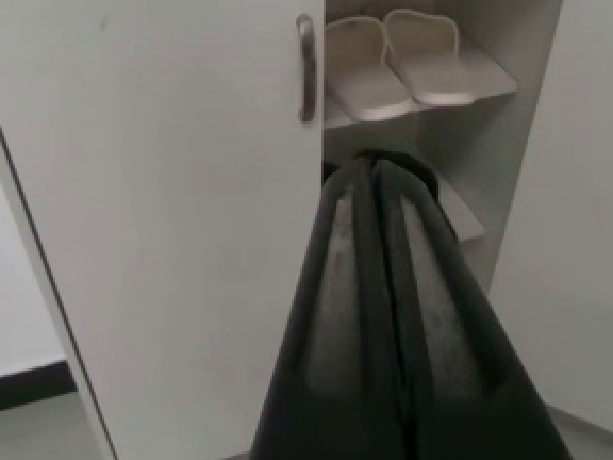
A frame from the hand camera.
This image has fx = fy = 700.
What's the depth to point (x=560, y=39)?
Roughly 56.6 centimeters

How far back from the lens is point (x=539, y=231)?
Roughly 69.4 centimeters

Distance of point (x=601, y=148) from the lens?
Roughly 60.9 centimeters

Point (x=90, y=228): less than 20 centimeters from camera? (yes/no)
No

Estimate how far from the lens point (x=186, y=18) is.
Roughly 43.6 centimeters

